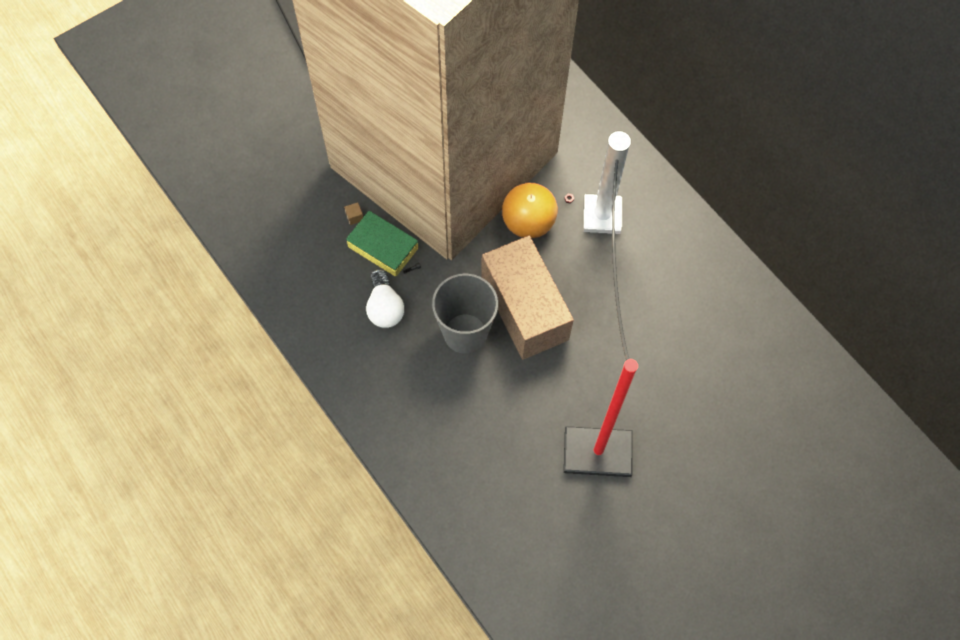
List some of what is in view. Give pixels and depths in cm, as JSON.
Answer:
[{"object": "sponge", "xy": [382, 243], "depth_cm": 165.6}, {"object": "cup", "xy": [465, 311], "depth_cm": 162.9}]

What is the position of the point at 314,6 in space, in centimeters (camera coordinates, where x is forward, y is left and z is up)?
(134.0, 20.2, 38.2)

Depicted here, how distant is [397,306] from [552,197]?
0.287 m

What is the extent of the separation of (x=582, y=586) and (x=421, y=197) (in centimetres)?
58.3

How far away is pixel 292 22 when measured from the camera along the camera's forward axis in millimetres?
1834

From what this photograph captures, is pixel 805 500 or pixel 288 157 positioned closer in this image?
pixel 805 500

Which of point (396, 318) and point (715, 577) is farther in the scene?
point (396, 318)

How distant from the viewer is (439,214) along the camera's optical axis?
1.560 m

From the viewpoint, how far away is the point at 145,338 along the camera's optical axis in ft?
7.711

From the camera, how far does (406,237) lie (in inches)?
65.38

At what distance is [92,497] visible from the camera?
2214 mm

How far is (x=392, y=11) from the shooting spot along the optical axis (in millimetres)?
1209

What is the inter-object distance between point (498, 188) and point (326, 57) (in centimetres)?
33.9

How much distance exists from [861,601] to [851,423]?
25.2cm

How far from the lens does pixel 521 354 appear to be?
1.604 m

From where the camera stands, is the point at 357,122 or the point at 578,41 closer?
the point at 357,122

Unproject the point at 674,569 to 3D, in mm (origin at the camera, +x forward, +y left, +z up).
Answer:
(1496, -265, -340)

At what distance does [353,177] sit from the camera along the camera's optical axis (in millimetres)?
1699
